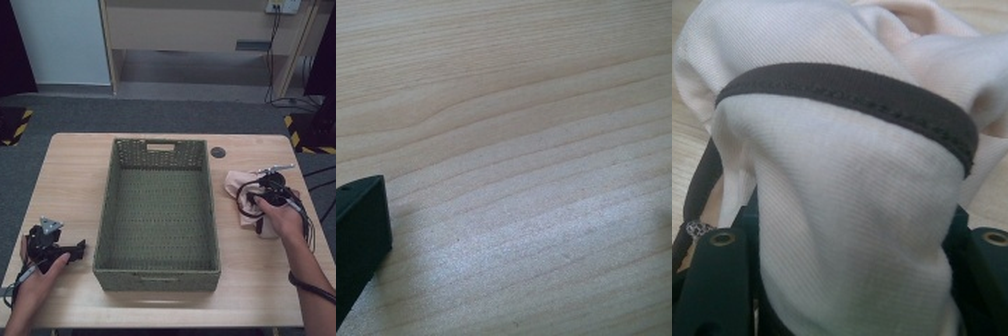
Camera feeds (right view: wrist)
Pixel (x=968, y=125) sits 63 mm from the camera.
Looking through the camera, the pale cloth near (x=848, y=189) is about 56 mm away.
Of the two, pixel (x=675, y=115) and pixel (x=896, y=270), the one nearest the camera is pixel (x=896, y=270).
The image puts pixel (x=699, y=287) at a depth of 55 mm.
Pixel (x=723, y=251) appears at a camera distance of 67 mm.
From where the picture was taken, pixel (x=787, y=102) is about 62 mm away.
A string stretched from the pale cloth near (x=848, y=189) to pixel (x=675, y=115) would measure 126 mm.
